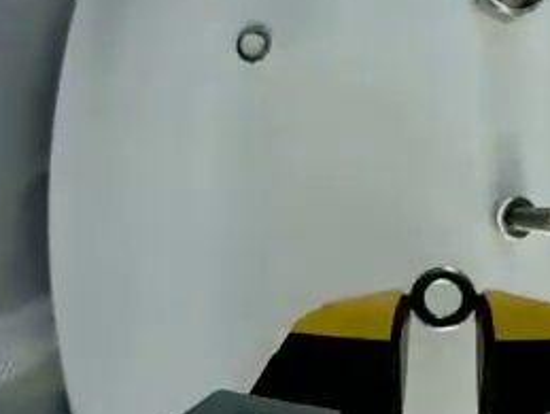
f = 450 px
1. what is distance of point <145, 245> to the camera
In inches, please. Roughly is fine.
Roughly 9 inches from the viewpoint.
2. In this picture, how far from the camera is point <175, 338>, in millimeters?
I'd estimate 226 millimeters.
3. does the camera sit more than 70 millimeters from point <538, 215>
Yes
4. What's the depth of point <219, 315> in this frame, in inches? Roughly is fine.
The depth is 9 inches.
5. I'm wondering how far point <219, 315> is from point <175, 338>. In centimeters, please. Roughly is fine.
It comes to 3 centimeters.
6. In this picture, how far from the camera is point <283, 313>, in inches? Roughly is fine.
8 inches or so.
